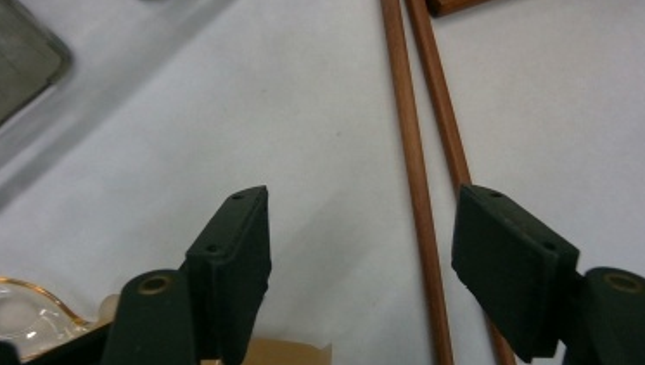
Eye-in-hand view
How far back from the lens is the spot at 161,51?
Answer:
Around 157 millimetres.
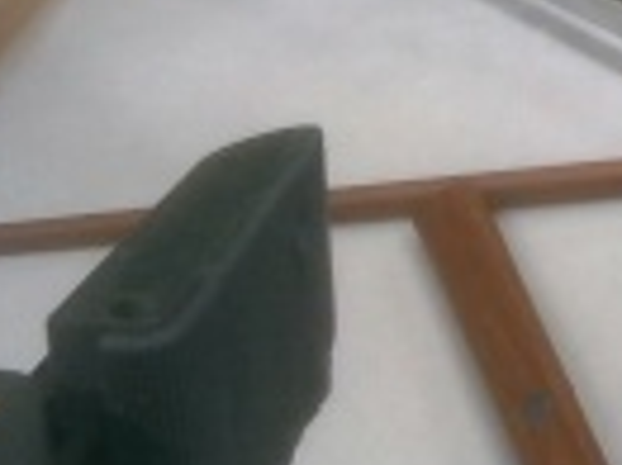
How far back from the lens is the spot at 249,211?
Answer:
Around 85 millimetres.
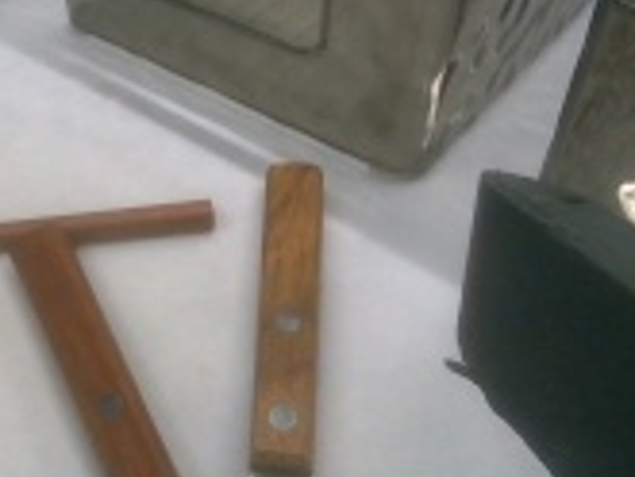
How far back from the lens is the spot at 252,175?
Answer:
Around 257 millimetres.
